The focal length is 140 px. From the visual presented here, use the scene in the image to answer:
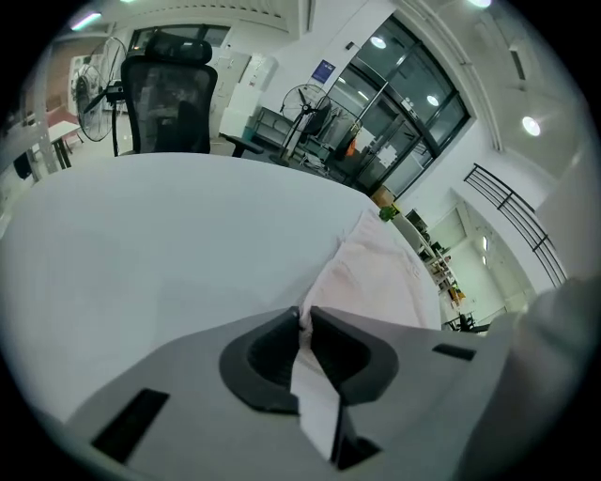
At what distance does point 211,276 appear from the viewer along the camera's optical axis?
0.398ft

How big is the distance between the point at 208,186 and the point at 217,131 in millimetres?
3061

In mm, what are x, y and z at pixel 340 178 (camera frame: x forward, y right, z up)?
(3520, 1077, 1674)

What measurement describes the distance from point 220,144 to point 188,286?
277.9 cm

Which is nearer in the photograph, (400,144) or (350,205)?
(350,205)

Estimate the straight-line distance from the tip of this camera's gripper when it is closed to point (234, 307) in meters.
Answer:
0.07

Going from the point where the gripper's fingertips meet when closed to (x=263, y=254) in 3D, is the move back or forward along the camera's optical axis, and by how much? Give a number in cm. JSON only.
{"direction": "forward", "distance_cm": 5.9}

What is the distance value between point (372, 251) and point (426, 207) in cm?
512.8

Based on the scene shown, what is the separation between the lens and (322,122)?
7.578 feet

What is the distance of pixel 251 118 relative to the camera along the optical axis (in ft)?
6.59

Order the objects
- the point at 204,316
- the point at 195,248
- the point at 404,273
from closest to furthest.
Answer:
the point at 204,316 < the point at 195,248 < the point at 404,273

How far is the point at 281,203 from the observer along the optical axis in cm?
25.6

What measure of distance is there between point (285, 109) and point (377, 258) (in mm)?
3141

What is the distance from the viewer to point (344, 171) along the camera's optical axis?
3383 millimetres

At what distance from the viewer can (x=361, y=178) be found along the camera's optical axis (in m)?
3.53

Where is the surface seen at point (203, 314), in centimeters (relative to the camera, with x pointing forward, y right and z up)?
(9.8, -8.1, -6.2)

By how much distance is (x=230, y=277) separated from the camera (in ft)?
0.43

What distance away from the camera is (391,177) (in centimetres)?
344.2

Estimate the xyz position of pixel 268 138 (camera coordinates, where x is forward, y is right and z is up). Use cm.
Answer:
(251.0, -65.5, 210.5)

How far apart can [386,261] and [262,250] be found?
263 millimetres

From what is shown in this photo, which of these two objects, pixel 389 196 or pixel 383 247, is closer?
pixel 383 247

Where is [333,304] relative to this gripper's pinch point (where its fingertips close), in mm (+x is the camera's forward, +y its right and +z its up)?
(40, 30, -19)

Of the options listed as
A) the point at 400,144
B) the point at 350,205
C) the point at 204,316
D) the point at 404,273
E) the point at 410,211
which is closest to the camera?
the point at 204,316

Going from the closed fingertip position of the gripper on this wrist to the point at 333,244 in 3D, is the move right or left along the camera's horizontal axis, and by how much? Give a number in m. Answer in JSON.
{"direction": "right", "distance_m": 0.055}

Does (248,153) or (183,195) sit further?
(248,153)

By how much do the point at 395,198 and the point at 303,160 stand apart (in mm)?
3158

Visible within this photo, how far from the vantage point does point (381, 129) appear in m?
2.57
